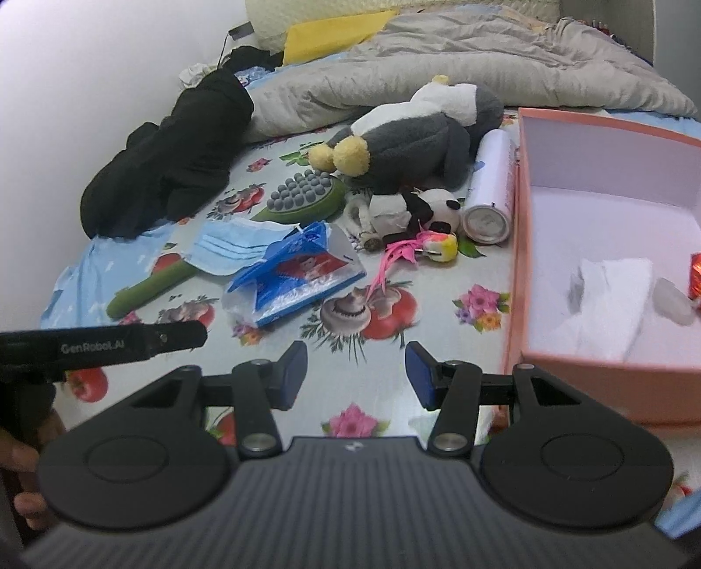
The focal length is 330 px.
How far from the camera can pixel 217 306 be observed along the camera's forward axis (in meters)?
0.397

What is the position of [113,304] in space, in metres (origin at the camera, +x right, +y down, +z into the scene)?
(-0.398, 0.052, 0.428)

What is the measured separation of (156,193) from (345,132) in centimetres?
41.6

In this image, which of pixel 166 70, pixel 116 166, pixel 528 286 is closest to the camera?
pixel 528 286

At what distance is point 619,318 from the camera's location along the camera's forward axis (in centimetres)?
21.5

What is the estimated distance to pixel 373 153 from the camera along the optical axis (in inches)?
14.35

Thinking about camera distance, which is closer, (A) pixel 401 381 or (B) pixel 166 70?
(A) pixel 401 381

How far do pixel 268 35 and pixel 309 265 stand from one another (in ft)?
6.261

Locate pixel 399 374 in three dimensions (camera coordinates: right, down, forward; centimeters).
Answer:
(4.0, 9.0, 27.9)

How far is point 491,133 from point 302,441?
484 millimetres

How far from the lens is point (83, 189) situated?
3.361 ft

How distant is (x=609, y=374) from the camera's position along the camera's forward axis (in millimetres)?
124

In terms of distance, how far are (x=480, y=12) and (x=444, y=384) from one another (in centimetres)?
120.8

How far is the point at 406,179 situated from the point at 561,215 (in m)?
0.206

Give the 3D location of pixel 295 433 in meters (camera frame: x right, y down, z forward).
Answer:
(-0.053, 0.143, 0.261)

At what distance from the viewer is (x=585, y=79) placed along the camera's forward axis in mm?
480

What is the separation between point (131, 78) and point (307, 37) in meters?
0.978

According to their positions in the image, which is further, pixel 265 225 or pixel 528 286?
pixel 265 225

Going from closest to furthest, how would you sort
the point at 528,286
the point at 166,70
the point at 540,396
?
the point at 540,396 < the point at 528,286 < the point at 166,70

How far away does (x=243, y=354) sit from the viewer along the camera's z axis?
0.336 m

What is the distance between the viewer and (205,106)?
1.876 ft

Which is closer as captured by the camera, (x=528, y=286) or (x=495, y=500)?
(x=495, y=500)

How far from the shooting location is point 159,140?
55.6cm
